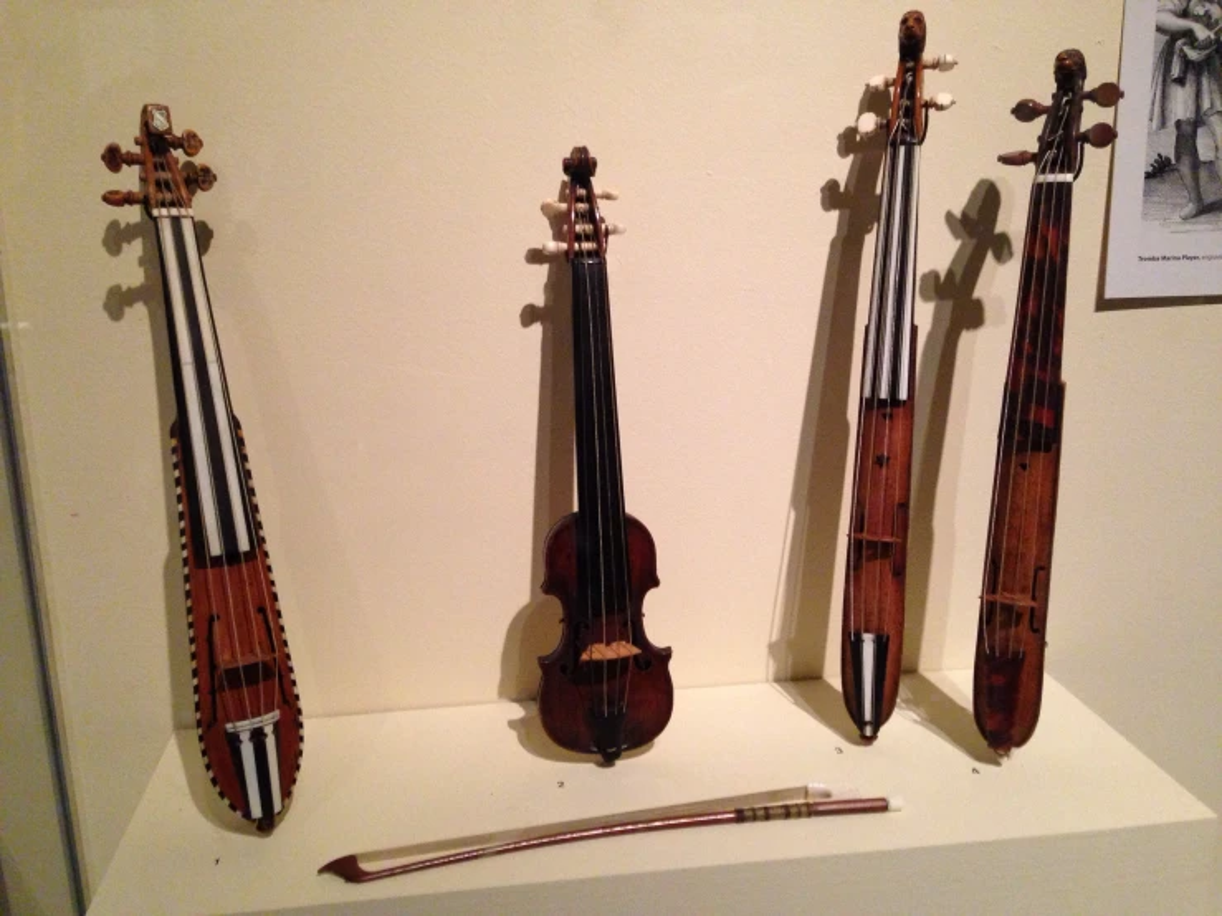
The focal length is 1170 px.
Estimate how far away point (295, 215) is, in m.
0.67
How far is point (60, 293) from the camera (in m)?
0.67
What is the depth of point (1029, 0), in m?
0.70
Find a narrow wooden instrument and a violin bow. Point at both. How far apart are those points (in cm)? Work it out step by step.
Narrow wooden instrument: pixel (885, 402), depth ≈ 67.1 cm
Violin bow: pixel (620, 829), depth ≈ 64.0 cm
Difference in the image plane ≈ 28.0 cm
Depth difference = 67.1 - 64.0 = 3.1 cm
Distance = √(difference in the image plane² + depth difference²) = √(28.0² + 3.1²) = 28.2 cm
